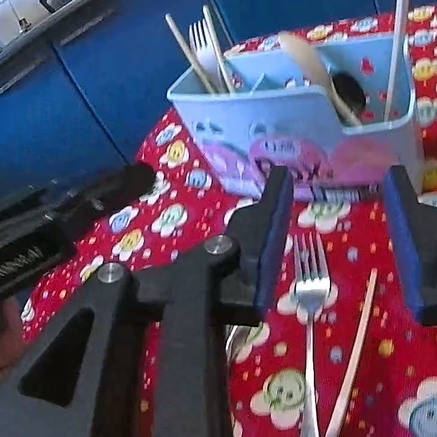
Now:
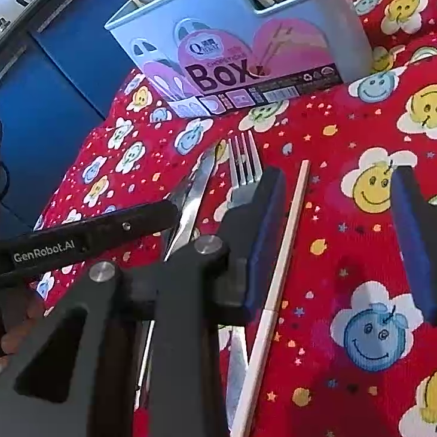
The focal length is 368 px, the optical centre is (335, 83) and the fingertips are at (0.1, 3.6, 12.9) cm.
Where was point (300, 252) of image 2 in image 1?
[370, 352]
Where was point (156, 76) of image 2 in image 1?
[215, 154]
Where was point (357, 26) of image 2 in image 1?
[419, 141]
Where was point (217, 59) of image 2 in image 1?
[289, 159]
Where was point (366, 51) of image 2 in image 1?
[421, 163]
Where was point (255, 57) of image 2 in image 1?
[329, 164]
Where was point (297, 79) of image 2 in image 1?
[361, 186]
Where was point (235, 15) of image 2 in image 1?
[321, 128]
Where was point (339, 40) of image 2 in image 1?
[409, 162]
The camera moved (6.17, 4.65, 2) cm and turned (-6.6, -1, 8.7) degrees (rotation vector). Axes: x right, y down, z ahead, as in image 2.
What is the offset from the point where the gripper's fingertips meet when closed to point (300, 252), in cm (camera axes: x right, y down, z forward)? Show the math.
Same point in image 1: (370, 352)
Lens distortion: too large to triangulate
Estimated depth ≈ 16.6 cm
Right of the camera ≈ -1.7 cm
Down from the camera ≈ 8.3 cm
From the fingertips = (right, down, depth) − fingertips = (-1.7, 8.3, 16.6) − (0.1, 3.6, 12.9) = (-1.8, 4.7, 3.7) cm
Between the fingers? no
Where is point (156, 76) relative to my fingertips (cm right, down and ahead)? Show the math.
Same point in image 1: (215, 154)
Lens distortion: too large to triangulate
Estimated depth ≈ 28.1 cm
Right of the camera ≈ -15.0 cm
Down from the camera ≈ -0.6 cm
From the fingertips = (right, down, depth) − fingertips = (-15.0, -0.6, 28.1) − (0.1, 3.6, 12.9) = (-15.1, -4.2, 15.2) cm
Between the fingers? no
